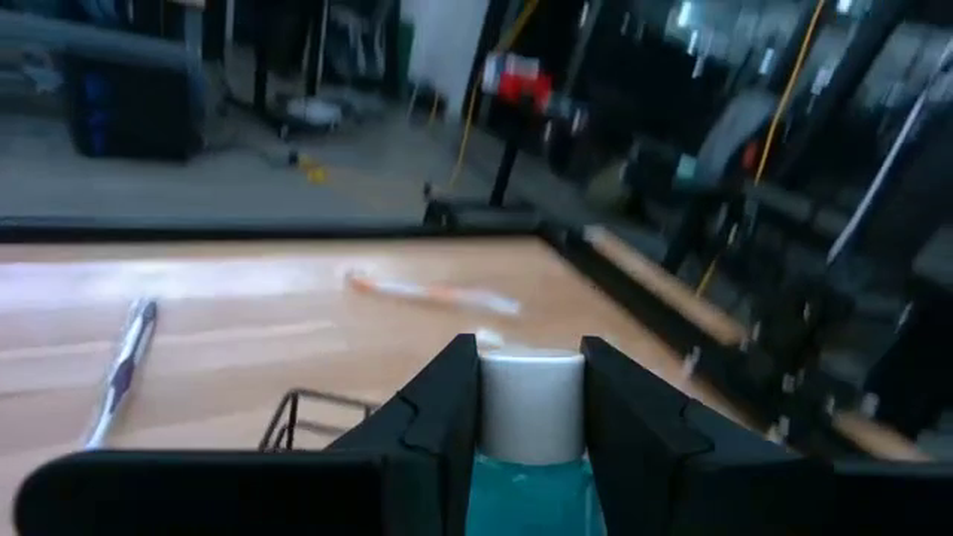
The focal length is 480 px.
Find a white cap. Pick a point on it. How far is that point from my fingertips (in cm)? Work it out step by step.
Where the fingertips would meet: at (525, 357), depth ~ 11.0 cm
White cap: at (527, 380), depth ~ 8.9 cm
Ahead = object depth - fingertip depth = 8.9 - 11.0 = -2.1 cm
Right of the fingertips ~ -0.1 cm
Down from the fingertips ~ 0.1 cm
Total distance = sqrt(ahead**2 + right**2 + down**2) = sqrt((-2.1)**2 + (-0.1)**2 + 0.1**2) = 2.1 cm
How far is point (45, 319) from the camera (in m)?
0.357
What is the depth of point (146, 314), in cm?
38.8
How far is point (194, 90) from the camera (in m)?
2.511
